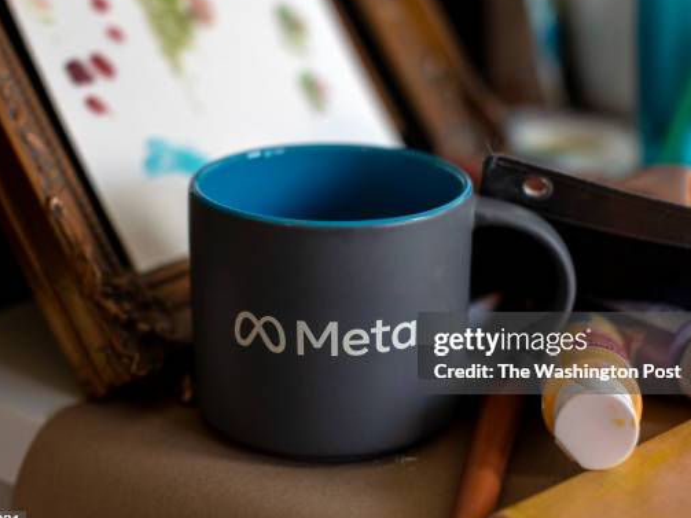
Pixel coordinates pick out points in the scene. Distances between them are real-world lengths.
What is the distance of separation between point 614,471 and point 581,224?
116 millimetres

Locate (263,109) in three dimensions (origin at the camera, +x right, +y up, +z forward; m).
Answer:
(-0.05, 0.08, 0.55)

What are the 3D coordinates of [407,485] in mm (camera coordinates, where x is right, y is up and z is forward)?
(23, -85, 372)

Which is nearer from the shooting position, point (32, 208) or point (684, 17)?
point (32, 208)

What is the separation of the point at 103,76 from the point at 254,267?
0.18 m

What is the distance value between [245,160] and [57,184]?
0.08m

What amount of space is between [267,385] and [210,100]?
0.21 metres

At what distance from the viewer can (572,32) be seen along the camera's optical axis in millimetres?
811

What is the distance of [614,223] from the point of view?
42 cm

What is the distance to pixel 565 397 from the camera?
347 millimetres

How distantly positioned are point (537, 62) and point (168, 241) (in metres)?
0.43

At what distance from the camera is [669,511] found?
32 centimetres

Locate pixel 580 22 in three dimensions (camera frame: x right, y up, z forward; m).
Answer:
(0.19, 0.19, 0.80)

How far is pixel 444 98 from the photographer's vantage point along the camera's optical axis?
672mm

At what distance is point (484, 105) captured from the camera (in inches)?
27.0

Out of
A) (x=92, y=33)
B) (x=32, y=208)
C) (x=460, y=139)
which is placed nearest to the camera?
(x=32, y=208)

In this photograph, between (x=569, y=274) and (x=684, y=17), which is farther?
(x=684, y=17)

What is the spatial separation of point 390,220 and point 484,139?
13.7 inches

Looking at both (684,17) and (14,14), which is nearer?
(14,14)

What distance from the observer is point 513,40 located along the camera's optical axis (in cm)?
79

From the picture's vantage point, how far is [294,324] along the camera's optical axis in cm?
36

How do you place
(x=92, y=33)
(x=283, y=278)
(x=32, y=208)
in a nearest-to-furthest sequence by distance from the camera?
(x=283, y=278) → (x=32, y=208) → (x=92, y=33)

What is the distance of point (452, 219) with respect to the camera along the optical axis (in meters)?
0.37
